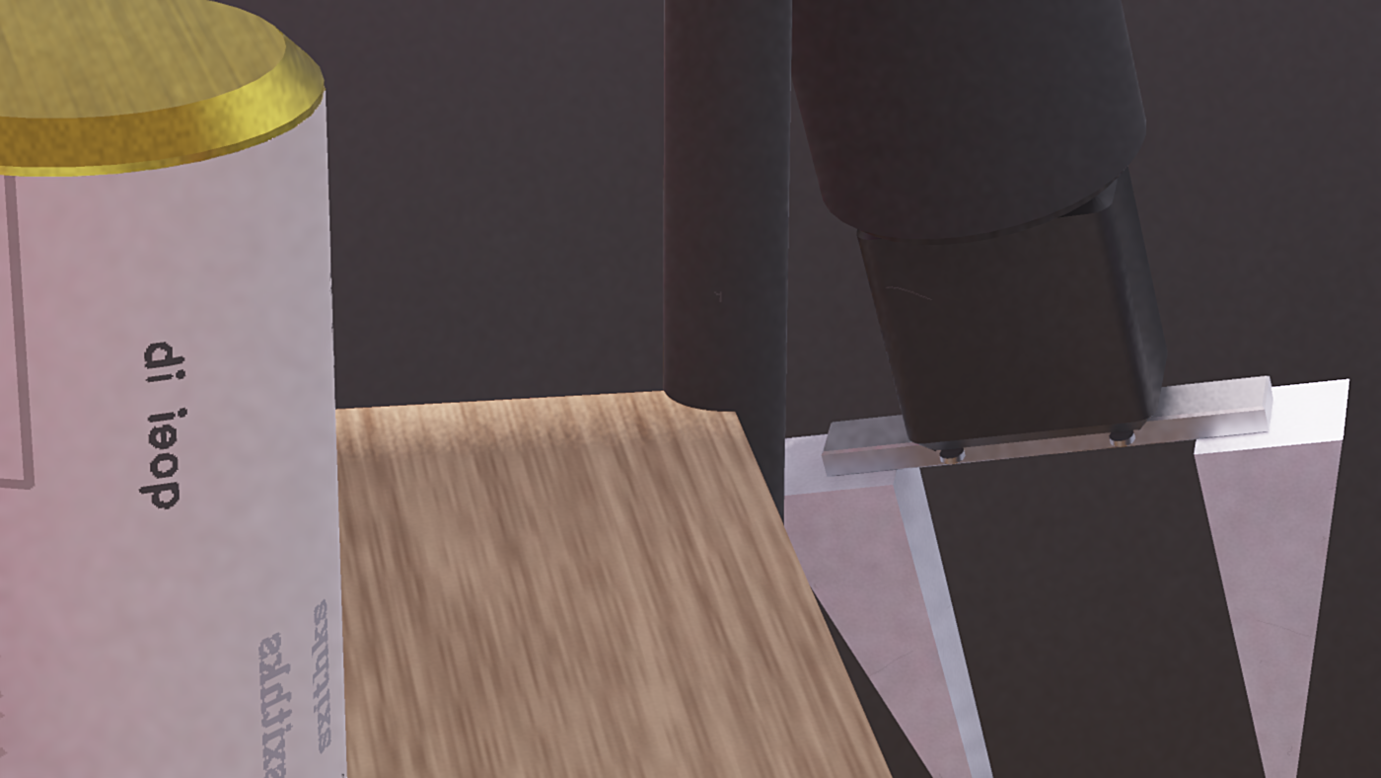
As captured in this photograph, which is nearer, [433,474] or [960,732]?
[433,474]

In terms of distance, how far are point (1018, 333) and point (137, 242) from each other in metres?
0.37

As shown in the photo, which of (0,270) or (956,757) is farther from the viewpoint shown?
(956,757)

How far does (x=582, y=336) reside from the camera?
1003 mm

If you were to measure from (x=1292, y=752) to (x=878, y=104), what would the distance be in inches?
6.92

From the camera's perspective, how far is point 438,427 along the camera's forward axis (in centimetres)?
67.9

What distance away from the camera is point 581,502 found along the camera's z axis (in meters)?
0.65

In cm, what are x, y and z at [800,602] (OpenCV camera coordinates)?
(1.7, 3.3, 61.7)

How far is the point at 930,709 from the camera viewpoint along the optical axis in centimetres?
82.2

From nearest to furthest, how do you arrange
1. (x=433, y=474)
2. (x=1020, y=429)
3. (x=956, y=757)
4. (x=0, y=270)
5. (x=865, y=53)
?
(x=0, y=270) < (x=433, y=474) < (x=865, y=53) < (x=1020, y=429) < (x=956, y=757)

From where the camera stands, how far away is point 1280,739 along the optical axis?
0.81m

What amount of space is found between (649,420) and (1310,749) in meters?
0.39

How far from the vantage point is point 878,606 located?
81.0 centimetres

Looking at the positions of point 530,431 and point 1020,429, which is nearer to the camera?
point 530,431

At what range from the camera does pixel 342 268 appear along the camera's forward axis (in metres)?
1.00

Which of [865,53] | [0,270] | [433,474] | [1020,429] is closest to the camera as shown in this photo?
[0,270]

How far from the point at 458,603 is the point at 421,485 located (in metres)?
0.04

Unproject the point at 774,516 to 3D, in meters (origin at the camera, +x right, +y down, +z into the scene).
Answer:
(0.014, 0.021, 0.646)

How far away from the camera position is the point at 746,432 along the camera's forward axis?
27.10 inches

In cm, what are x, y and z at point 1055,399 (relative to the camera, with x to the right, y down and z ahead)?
(7.1, 0.2, 77.0)

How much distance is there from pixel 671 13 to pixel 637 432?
0.07m

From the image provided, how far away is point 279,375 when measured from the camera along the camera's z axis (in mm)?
434
